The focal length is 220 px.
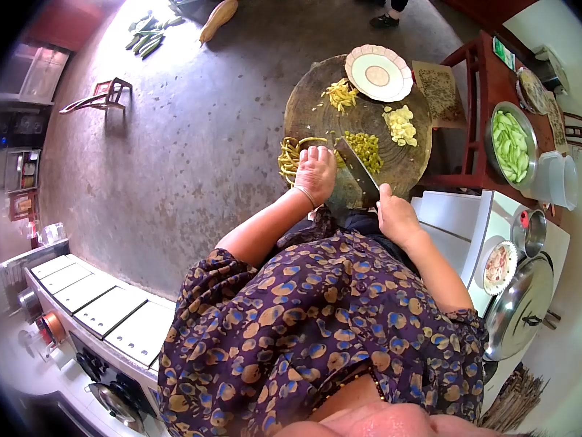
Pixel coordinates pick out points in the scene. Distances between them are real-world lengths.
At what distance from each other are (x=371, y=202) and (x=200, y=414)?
51.1 cm

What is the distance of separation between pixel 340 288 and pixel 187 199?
1.396 m

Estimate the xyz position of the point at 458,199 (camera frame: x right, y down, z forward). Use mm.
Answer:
(735, -95, 789)

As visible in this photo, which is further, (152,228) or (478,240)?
(152,228)

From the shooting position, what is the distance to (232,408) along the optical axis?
0.442ft

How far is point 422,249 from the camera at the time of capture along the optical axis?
33.9cm

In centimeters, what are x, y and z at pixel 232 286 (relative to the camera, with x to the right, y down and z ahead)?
(-8.1, 9.1, 28.8)

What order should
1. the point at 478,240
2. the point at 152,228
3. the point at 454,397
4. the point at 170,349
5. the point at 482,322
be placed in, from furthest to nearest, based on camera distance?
the point at 152,228 > the point at 478,240 > the point at 482,322 > the point at 170,349 > the point at 454,397

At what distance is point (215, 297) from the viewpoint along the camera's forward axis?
0.266 meters

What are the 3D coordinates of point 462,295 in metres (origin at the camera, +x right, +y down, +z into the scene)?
(0.298, 0.132, 0.289)

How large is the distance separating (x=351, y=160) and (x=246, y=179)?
0.936 m

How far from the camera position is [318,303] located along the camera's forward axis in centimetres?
21.0

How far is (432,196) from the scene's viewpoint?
96.0 cm

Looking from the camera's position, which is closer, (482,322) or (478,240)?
(482,322)

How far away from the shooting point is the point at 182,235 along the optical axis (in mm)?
1428

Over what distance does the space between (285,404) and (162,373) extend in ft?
0.465

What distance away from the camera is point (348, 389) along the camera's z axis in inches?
5.74

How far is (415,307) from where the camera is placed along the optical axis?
0.639 feet

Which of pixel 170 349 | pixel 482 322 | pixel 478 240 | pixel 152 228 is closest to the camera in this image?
pixel 170 349

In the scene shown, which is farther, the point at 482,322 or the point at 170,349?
the point at 482,322

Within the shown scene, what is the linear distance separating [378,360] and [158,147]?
5.602ft

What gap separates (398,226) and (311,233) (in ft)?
0.569

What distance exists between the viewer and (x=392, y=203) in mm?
377
